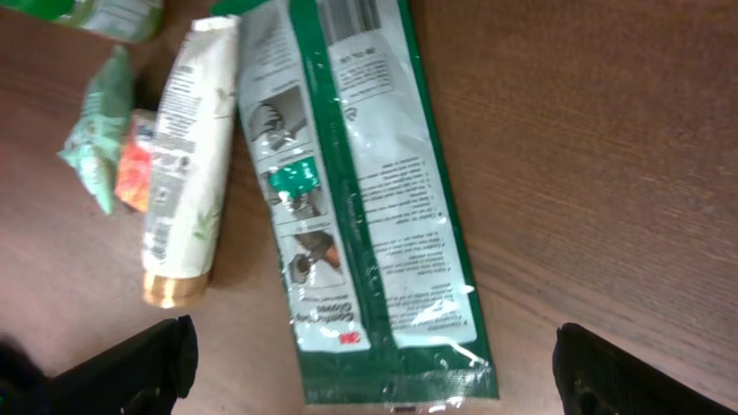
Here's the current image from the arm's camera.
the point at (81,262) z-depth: 38.1 cm.
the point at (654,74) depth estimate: 18.7 cm.
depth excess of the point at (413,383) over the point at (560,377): 15.3 cm.
